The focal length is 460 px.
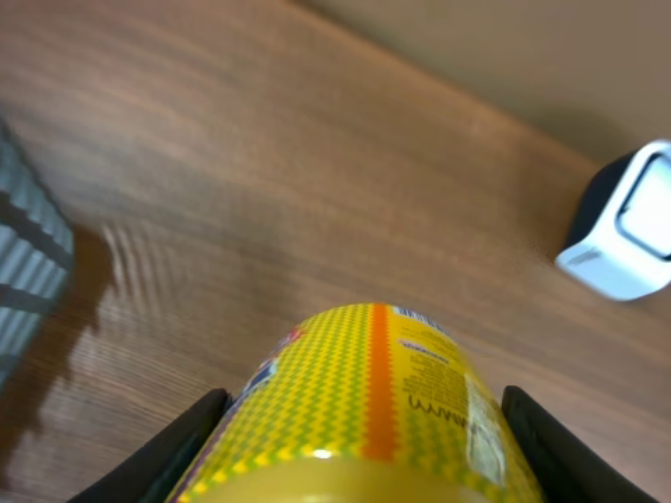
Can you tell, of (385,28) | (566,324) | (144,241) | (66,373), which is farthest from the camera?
(385,28)

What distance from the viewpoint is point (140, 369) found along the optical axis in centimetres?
34.0

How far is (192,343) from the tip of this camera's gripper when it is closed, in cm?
28.2

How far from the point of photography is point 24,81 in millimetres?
375

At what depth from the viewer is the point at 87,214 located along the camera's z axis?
1.178ft

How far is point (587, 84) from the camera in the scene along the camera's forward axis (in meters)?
0.405

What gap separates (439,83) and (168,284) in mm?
320

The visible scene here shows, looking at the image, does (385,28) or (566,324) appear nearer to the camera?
(566,324)

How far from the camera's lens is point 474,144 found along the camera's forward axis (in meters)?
0.444

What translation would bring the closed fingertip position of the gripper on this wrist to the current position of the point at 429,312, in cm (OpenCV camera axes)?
(7.7, 1.9, 29.7)

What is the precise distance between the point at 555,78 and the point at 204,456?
1.499 ft

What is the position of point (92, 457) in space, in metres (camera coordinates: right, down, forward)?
(-0.165, 0.141, 0.320)

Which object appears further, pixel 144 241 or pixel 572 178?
pixel 572 178

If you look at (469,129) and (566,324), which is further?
(469,129)

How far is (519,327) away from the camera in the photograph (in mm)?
405

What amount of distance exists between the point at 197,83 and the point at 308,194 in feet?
0.450

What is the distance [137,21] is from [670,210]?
0.495 m

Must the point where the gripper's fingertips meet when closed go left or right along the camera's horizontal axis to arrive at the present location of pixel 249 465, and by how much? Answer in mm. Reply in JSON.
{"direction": "left", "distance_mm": 17}

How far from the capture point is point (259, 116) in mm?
407

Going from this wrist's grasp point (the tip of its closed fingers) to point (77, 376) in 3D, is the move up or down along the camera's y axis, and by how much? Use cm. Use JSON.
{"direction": "down", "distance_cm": 5.4}

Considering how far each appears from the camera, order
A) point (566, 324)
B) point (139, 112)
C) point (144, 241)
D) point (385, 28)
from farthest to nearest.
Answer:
1. point (385, 28)
2. point (566, 324)
3. point (139, 112)
4. point (144, 241)

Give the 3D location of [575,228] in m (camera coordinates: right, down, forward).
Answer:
(0.228, -0.022, 0.415)

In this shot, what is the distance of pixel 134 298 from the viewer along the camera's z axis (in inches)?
13.80

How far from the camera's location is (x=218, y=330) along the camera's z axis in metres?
0.356

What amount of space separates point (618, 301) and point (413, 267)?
22.0 cm

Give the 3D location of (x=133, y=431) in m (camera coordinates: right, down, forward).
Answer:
(-0.142, 0.127, 0.329)
